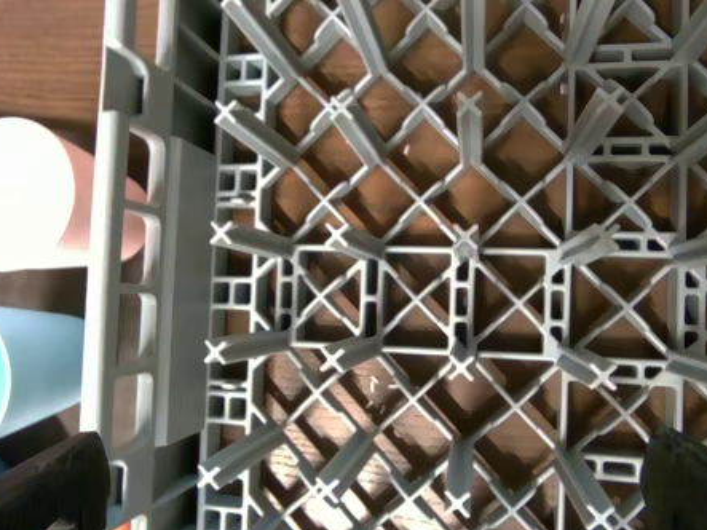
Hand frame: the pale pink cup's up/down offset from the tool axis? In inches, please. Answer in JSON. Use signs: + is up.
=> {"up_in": 0.5}
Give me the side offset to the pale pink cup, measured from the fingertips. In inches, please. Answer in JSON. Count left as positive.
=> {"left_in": 7.1}
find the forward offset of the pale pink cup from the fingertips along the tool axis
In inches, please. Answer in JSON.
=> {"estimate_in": 7.1}
